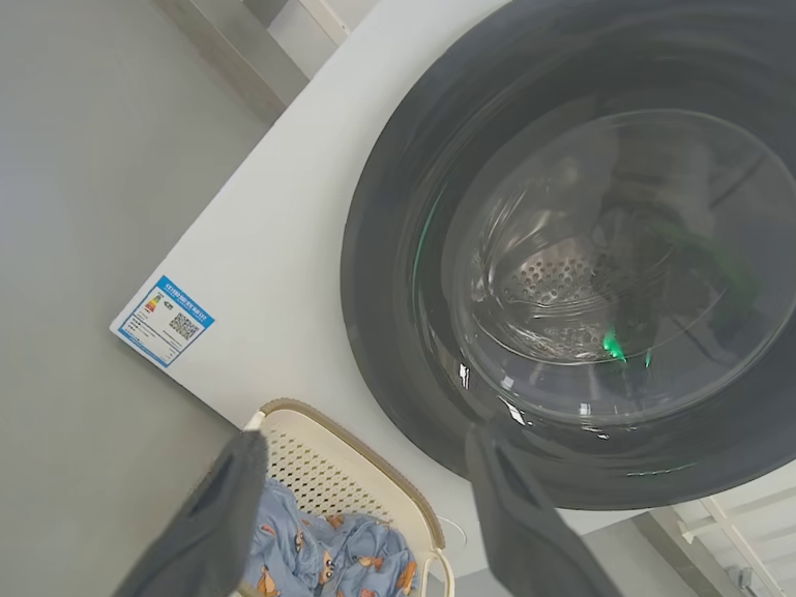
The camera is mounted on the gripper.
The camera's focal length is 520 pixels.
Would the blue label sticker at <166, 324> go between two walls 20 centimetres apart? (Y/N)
Y

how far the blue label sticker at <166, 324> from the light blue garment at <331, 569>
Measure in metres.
That's roughly 0.317 metres.

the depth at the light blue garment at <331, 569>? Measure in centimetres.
Looks like 55.5 centimetres.

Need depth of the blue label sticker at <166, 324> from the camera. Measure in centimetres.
It's roughly 54.4 centimetres from the lens.

